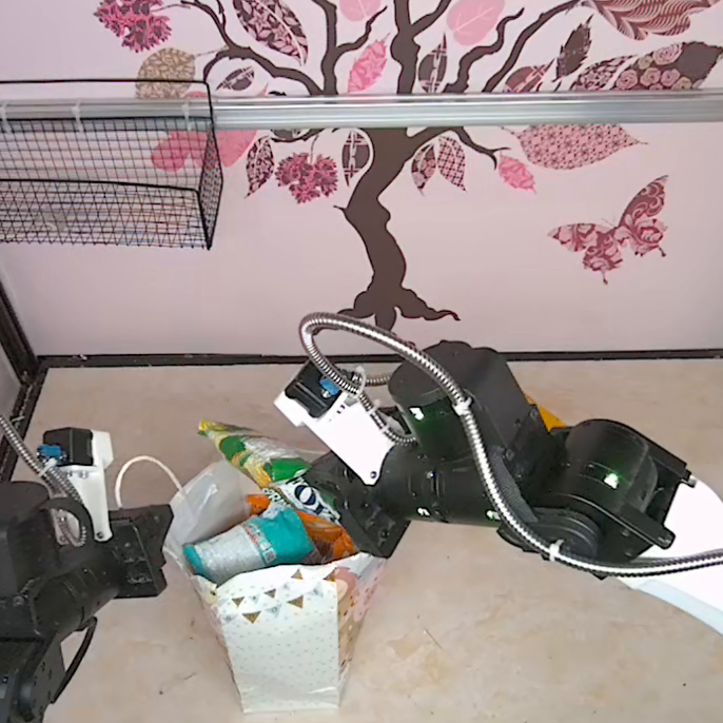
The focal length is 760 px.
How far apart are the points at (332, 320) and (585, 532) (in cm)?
18.1
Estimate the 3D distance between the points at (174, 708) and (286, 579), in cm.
29.7
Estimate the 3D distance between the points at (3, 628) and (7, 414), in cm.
81.0
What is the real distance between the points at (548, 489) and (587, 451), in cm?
3.4
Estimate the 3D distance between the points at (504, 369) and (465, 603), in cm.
57.4
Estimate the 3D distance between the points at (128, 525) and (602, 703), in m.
0.596
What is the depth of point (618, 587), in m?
0.972
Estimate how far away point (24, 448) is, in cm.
56.3
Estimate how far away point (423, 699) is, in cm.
88.9
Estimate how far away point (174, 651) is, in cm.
92.3
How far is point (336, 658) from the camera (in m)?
0.796
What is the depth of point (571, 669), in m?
0.909
